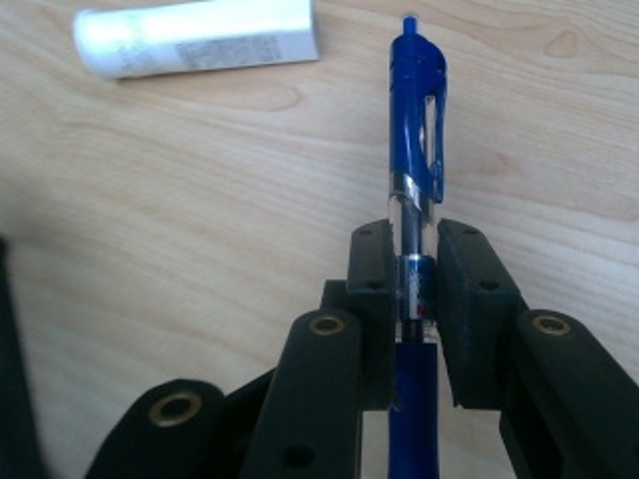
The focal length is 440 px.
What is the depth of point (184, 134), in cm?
17.2
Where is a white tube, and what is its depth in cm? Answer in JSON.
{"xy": [196, 36], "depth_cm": 16.4}
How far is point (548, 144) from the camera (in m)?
0.157
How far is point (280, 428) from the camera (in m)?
0.051
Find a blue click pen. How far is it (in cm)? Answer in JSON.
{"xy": [414, 128], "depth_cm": 11.4}
